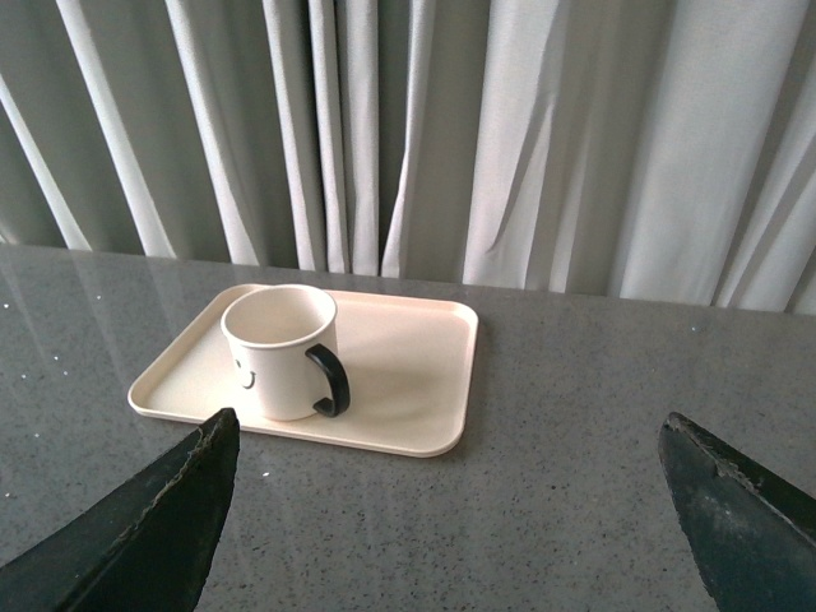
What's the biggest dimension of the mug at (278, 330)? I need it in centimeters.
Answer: 12.1 cm
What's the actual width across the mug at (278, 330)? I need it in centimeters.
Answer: 8.2 cm
